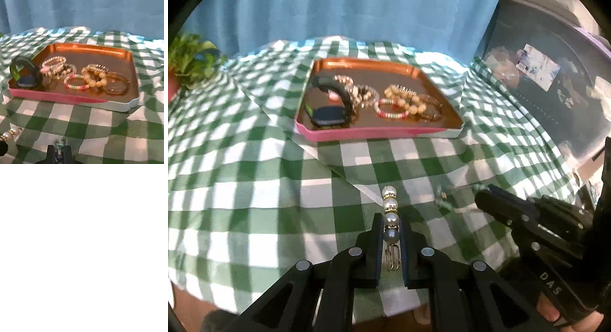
- is the clip at (12, 134) closer than 230 mm to the camera
= Yes
- which is nearer, the spot at pixel (49, 103) or the spot at pixel (158, 122)
= spot at pixel (158, 122)
- Along the viewing direction, how far away is the spot at pixel (123, 120)? Give it in millimeters.
= 188
- nearer the camera? the spot at pixel (19, 58) or the spot at pixel (27, 48)
= spot at pixel (19, 58)
